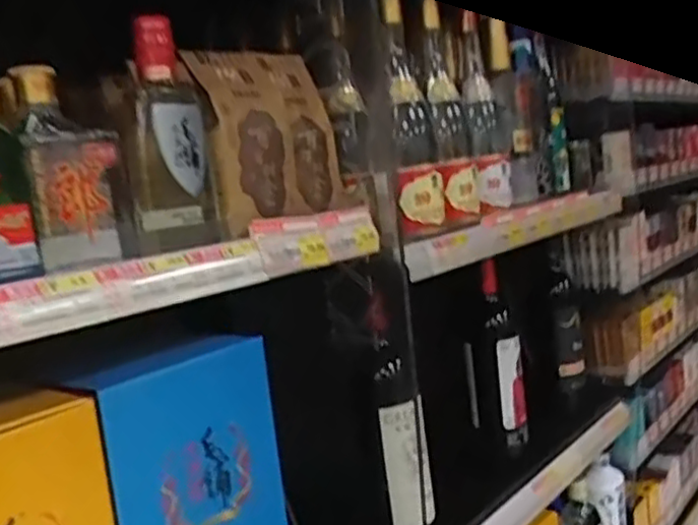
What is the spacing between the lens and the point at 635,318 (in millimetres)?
1170

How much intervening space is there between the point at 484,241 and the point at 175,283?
39.6 cm

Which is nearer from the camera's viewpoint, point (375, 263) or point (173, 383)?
point (173, 383)

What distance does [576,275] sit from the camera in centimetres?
117.9

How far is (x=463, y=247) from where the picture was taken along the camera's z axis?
0.70 m

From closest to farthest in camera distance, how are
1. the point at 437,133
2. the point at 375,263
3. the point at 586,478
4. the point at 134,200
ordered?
the point at 134,200
the point at 375,263
the point at 437,133
the point at 586,478

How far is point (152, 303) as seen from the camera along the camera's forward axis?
1.384 ft

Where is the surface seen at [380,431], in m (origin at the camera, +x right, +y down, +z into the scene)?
(0.032, 0.170, 0.696)

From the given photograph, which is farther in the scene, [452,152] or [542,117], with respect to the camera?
[542,117]

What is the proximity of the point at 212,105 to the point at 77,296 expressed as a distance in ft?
0.56

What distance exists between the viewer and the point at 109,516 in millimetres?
420

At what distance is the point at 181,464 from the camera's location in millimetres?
456

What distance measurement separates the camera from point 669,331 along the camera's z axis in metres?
1.31

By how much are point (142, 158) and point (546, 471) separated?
645mm

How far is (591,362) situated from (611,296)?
120mm

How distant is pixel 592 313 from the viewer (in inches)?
42.40

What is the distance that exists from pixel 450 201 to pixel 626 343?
57.6 cm

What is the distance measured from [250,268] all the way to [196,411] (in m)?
0.10

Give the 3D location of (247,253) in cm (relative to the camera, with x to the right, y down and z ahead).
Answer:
(-7.1, -0.6, 48.4)

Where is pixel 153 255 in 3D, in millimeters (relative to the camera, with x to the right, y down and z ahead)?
(-123, -4, 438)

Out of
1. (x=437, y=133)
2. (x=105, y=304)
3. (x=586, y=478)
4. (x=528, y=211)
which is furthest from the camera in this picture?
(x=586, y=478)

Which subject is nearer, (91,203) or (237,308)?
(91,203)

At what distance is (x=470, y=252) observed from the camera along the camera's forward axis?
717 mm
